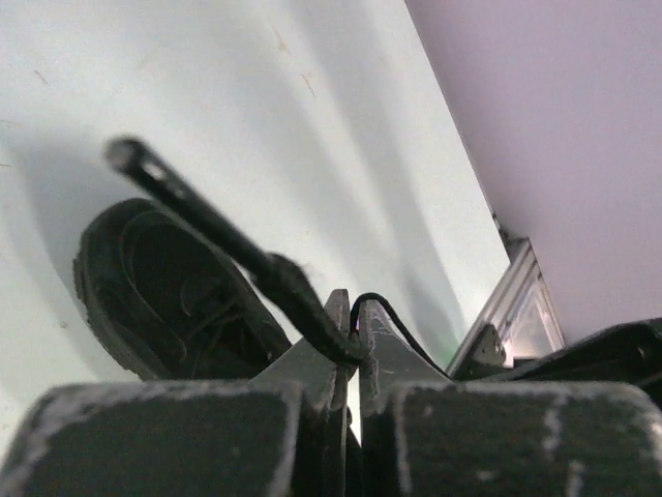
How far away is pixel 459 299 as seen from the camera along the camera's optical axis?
2.031ft

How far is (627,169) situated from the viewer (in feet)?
2.01

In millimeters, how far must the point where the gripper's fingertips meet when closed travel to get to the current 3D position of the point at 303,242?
299

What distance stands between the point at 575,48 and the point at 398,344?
639 millimetres

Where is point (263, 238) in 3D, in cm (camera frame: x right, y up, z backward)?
(-6.1, 0.9, -41.4)

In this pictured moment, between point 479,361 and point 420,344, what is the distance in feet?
0.39

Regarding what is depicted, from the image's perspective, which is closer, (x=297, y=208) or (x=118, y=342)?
(x=118, y=342)

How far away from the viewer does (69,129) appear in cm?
32.0

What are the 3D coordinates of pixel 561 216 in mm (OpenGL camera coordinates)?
(385, 53, -715)

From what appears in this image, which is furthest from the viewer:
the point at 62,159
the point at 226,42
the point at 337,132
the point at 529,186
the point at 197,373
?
the point at 529,186

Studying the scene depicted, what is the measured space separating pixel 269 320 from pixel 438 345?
321 mm

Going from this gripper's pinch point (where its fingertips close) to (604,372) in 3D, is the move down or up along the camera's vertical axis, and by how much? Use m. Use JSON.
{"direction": "down", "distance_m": 0.027}

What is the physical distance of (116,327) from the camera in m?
0.29

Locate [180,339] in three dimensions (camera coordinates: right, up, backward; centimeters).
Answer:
(-9.3, -5.6, -28.3)

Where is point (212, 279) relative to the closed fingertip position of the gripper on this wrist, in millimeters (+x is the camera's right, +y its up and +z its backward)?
(-86, -2, -151)

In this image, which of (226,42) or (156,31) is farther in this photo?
(226,42)

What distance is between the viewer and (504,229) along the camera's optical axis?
31.25 inches

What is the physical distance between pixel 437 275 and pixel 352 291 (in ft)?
0.52

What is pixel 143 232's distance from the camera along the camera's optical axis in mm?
283

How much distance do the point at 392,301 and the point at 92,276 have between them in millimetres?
327

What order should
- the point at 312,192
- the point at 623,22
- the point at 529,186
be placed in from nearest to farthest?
the point at 312,192
the point at 623,22
the point at 529,186

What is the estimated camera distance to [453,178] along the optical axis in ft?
2.10

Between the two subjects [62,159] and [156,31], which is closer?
[62,159]

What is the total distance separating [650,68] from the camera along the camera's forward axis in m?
0.54

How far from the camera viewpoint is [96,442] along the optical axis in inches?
1.29

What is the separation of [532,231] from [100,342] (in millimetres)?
688

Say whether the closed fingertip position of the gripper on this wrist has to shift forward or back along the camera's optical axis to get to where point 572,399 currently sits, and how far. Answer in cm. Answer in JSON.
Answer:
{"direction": "back", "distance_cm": 11.7}
